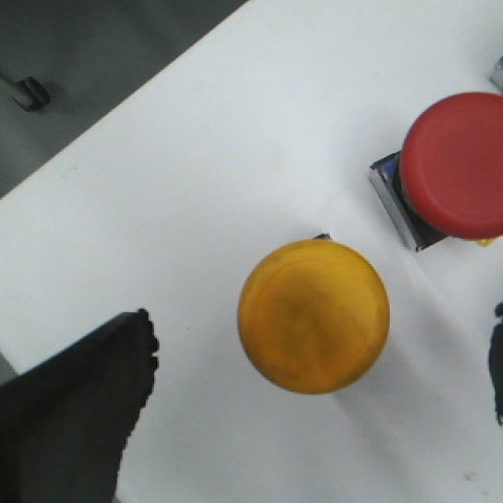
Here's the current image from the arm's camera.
In this image, the depth of the yellow button at x=314, y=308 is roughly 127 mm.
From the image, the width of the yellow button at x=314, y=308 is estimated at 38 mm.
